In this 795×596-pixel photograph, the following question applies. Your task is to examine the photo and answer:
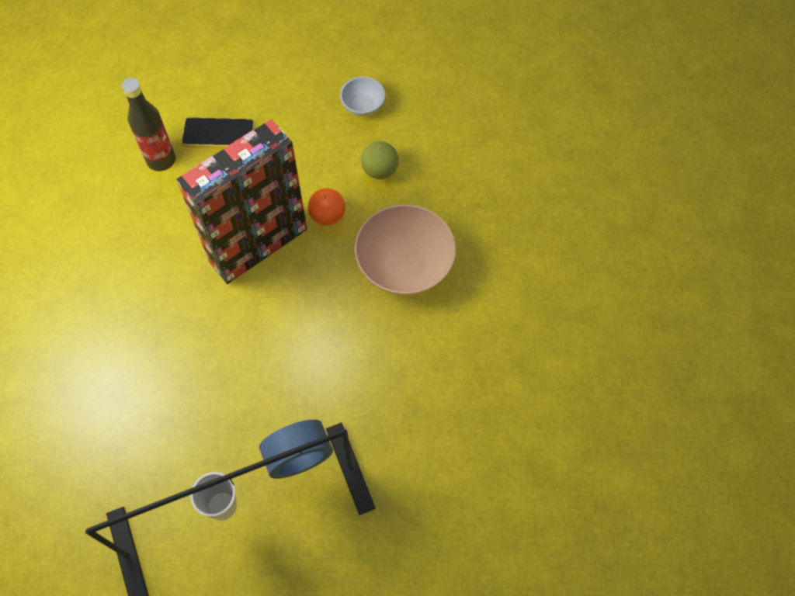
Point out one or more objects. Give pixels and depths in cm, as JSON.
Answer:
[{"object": "phone", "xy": [214, 131], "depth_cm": 181.8}, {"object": "box", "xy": [246, 200], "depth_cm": 150.7}]

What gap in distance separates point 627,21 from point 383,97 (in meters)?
0.581

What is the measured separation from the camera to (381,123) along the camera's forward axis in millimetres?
1839

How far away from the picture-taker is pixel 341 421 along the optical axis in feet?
5.147

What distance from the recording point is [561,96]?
1.871 m

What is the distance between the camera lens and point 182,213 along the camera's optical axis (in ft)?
5.726

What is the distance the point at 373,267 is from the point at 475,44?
0.584 metres

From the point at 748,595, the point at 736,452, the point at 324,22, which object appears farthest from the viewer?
the point at 324,22

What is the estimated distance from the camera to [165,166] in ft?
5.833

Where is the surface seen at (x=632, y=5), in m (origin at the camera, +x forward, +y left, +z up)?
(1.977, -0.516, 0.642)

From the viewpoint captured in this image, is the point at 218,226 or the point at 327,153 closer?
the point at 218,226

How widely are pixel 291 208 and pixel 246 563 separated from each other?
0.618m

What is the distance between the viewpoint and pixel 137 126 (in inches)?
65.21

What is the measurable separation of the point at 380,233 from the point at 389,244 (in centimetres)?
2.7

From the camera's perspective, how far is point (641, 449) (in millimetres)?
1551

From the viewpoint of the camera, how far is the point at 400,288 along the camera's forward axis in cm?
166.6

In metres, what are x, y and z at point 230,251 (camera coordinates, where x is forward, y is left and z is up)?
(1.599, 0.296, 0.082)

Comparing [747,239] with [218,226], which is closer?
[218,226]
